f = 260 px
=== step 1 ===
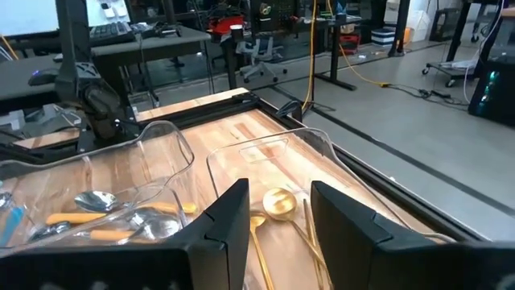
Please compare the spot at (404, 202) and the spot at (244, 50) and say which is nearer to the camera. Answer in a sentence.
Comparing how far the spot at (404, 202) and the spot at (244, 50) are from the camera, the nearer is the spot at (404, 202).
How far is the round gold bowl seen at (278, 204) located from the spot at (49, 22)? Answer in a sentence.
From the round gold bowl seen at (278, 204) to the spot at (49, 22) it is 2.99m.
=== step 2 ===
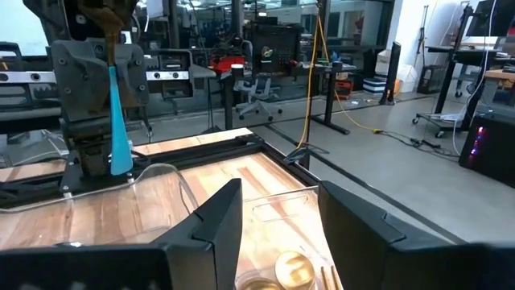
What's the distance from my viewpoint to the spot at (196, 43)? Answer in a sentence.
The estimated depth of the spot at (196, 43) from the camera is 3.26m.
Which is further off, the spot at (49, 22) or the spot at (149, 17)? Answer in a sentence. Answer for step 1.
From the camera's viewpoint, the farther of the spot at (49, 22) and the spot at (149, 17) is the spot at (149, 17).
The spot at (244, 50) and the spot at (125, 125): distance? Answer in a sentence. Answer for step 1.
The distance from the spot at (244, 50) to the spot at (125, 125) is 2.98m.
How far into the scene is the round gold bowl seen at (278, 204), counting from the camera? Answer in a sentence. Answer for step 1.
The round gold bowl seen at (278, 204) is at a depth of 0.37m.
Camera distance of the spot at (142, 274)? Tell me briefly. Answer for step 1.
The camera depth at the spot at (142, 274) is 0.03m.
